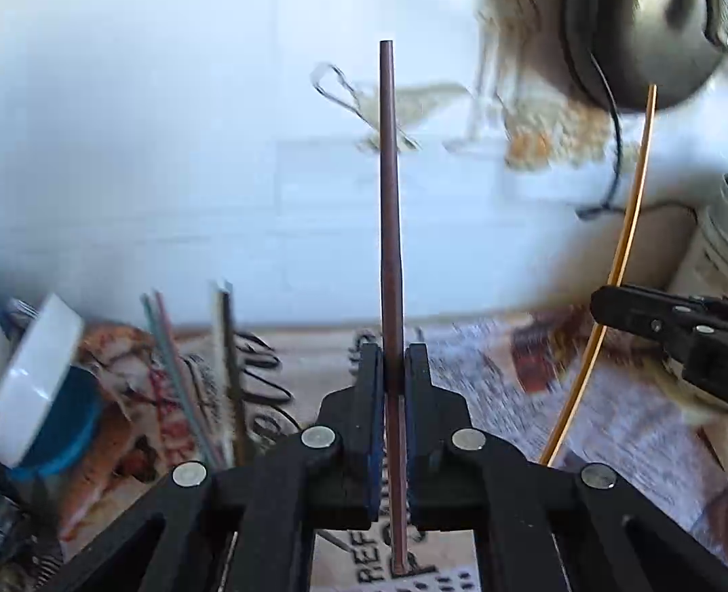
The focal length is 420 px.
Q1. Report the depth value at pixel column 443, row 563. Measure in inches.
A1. 12.5 in.

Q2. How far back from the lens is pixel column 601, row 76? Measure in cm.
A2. 27.0 cm.

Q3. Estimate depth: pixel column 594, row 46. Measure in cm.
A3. 25.1 cm.

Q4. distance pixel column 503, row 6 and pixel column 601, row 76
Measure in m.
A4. 0.103 m.

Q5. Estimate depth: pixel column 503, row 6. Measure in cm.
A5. 27.4 cm.

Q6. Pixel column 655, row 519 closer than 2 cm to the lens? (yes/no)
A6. No.

